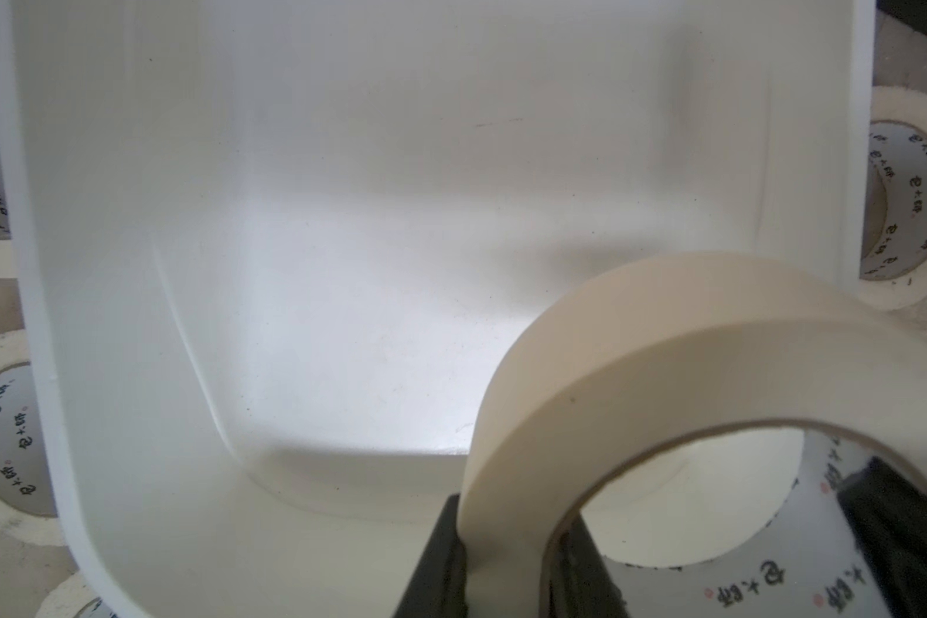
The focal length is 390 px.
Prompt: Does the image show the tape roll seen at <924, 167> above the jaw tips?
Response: Yes.

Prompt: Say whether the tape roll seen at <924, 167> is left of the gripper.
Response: No

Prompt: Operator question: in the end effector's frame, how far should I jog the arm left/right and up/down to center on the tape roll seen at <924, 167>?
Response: 236 millimetres to the right and 47 millimetres up.

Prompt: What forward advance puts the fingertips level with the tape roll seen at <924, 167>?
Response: About 168 millimetres.

